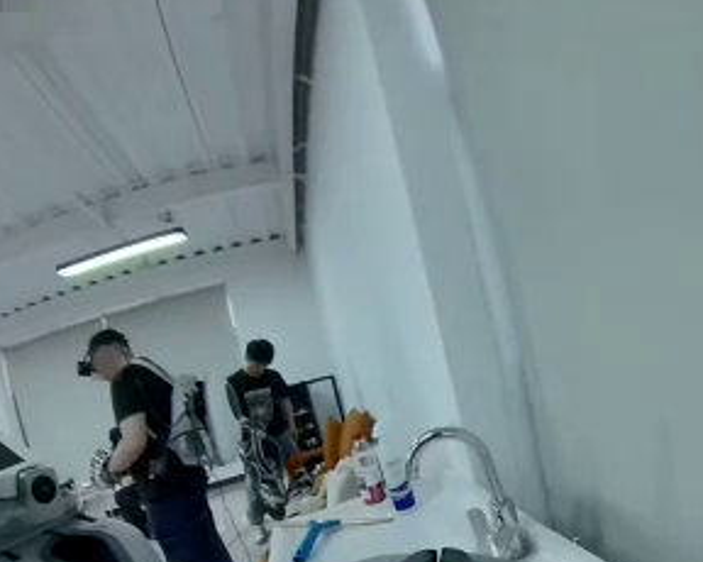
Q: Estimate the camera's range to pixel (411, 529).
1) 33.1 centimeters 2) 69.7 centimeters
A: 2
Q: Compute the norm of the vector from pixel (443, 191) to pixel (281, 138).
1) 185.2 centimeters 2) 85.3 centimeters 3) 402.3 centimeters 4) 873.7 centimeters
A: 1
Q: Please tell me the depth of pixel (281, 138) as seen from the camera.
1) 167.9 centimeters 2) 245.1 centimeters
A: 2
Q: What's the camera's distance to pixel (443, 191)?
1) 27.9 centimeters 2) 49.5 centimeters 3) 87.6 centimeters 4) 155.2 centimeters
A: 3
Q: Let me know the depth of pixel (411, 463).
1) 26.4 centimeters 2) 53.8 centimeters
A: 2
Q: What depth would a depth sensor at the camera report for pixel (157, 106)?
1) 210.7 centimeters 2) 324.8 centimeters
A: 1
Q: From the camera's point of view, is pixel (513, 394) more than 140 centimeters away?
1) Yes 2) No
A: 2
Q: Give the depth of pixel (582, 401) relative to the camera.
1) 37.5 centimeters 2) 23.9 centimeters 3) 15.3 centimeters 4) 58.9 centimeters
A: 4
